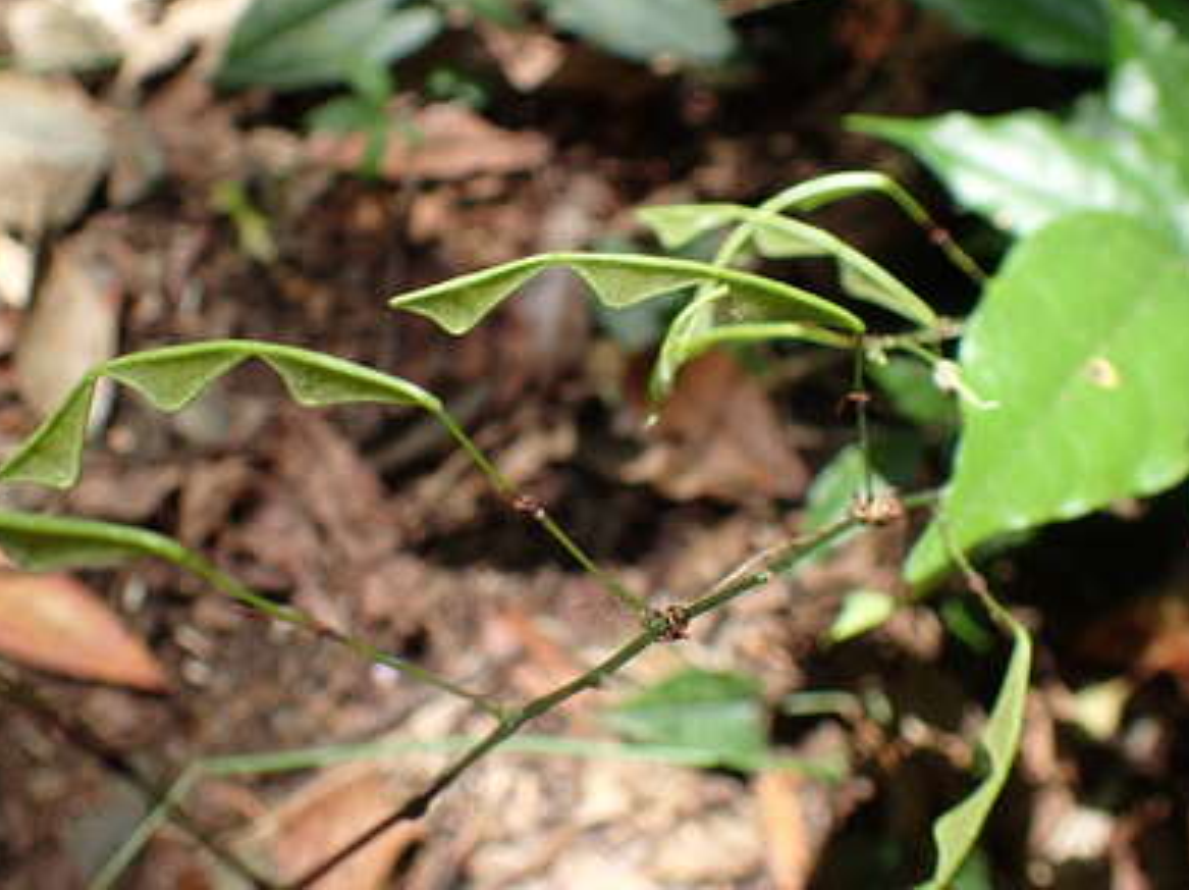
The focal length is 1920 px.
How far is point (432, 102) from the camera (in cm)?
29.6
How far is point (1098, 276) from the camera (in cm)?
20.3
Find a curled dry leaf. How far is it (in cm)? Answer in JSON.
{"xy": [35, 616], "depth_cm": 24.6}
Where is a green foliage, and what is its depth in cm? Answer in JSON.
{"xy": [625, 289], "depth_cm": 15.6}
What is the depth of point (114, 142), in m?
0.279
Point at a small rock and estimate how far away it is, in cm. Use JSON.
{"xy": [10, 145], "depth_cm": 27.1}
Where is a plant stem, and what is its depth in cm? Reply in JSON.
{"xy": [545, 521], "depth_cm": 17.2}
